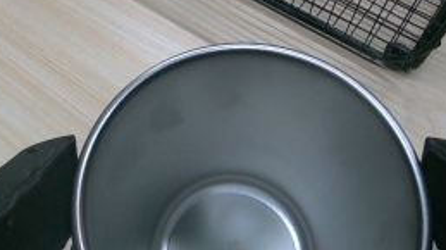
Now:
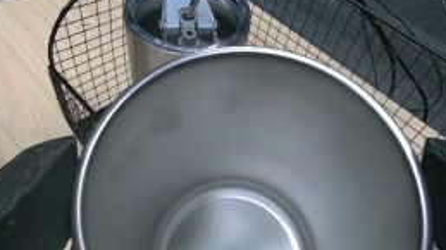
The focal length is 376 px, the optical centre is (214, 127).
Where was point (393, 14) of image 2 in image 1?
out of view
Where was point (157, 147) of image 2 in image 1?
moved
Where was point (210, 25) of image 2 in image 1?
out of view
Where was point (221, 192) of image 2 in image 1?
moved
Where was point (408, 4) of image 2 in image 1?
out of view
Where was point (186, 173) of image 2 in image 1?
moved
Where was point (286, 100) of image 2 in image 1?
moved
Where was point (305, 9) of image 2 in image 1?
out of view
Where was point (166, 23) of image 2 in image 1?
out of view
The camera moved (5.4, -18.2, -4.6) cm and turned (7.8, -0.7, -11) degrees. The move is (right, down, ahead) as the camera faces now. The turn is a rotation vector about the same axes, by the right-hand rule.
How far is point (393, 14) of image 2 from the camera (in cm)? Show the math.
Match in image 1: out of view, so can't triangulate
Estimated depth ≈ 168.8 cm
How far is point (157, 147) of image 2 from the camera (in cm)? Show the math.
Match in image 1: it moved, so can't triangulate
Estimated depth ≈ 10.1 cm
